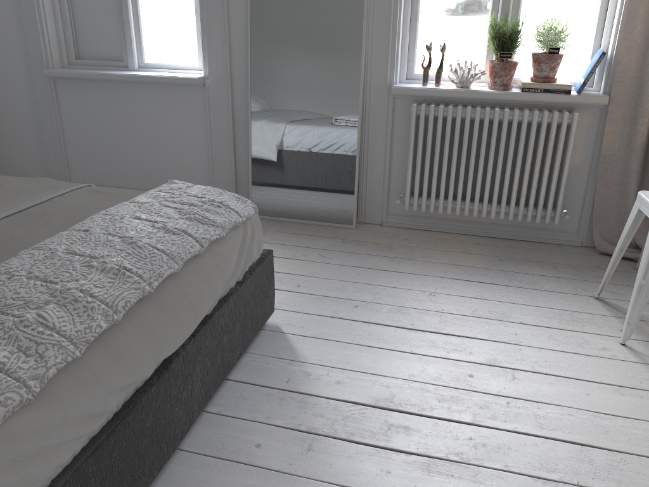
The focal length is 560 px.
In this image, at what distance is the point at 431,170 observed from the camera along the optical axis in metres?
3.22

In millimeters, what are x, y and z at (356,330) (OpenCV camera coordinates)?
(129, 360, 2271)

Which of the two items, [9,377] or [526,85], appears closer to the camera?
[9,377]

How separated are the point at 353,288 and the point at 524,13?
1694 mm

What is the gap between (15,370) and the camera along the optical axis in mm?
1041

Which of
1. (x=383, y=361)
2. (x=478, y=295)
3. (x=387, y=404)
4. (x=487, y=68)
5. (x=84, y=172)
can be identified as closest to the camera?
(x=387, y=404)

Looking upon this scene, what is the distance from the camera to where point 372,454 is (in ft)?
5.38

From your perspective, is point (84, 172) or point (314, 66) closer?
point (314, 66)

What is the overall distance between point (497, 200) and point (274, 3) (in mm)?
1650

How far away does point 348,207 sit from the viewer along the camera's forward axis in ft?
10.8

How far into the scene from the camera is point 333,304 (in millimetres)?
2464

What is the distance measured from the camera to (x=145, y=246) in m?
1.52

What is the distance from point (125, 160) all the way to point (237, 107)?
2.97ft

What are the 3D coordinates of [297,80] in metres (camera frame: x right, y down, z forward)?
(-0.15, -0.90, 3.16)

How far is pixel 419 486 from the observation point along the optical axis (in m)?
1.53

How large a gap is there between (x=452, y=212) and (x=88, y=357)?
2.47 m

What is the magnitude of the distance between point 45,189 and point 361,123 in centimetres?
174

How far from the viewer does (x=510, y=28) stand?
2.78 meters

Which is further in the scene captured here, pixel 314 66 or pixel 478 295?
pixel 314 66

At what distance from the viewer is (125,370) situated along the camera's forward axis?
126cm

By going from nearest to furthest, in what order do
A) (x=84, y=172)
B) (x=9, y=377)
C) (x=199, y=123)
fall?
1. (x=9, y=377)
2. (x=199, y=123)
3. (x=84, y=172)

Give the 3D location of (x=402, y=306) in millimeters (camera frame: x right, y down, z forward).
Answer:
(342, 284, 2458)

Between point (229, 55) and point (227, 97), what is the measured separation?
0.79 feet
